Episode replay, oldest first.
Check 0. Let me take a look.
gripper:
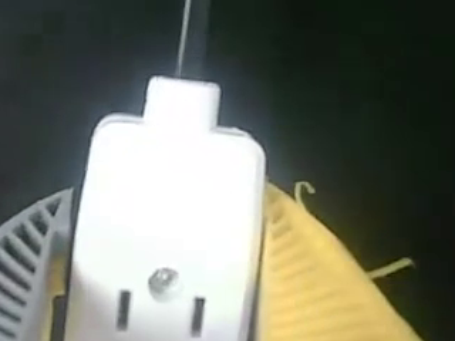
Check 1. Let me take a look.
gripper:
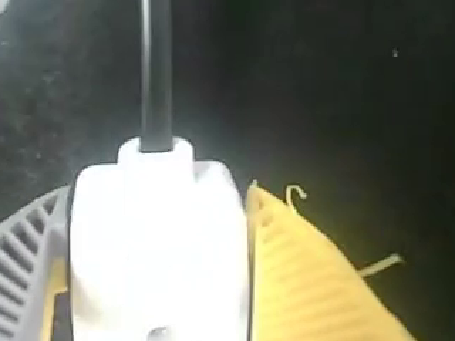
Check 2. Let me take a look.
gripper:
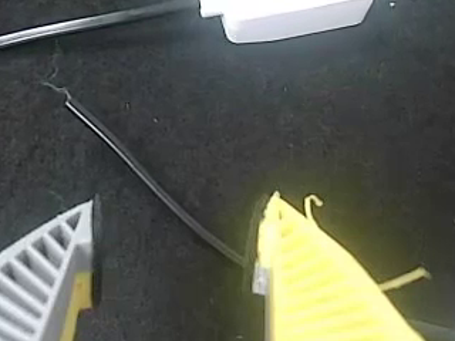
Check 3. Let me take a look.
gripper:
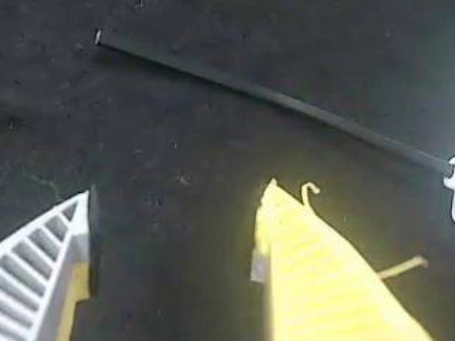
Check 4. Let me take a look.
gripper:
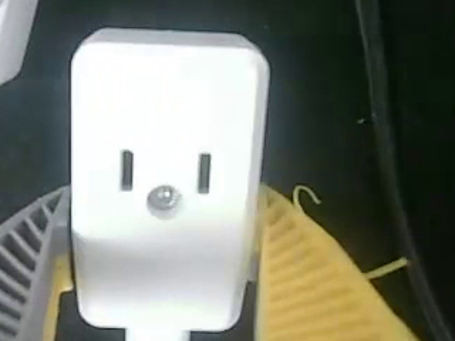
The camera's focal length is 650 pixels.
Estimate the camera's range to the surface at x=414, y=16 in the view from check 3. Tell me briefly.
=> 268 mm, roughly.
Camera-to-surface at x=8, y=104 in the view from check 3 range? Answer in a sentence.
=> It's about 188 mm away.
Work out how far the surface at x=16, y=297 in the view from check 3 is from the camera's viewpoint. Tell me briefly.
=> About 104 mm.
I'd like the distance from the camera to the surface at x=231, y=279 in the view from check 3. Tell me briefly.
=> Estimated at 196 mm.
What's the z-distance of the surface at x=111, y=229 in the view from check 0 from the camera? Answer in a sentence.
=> It's about 112 mm away.
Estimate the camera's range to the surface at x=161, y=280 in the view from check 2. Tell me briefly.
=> About 185 mm from the camera.
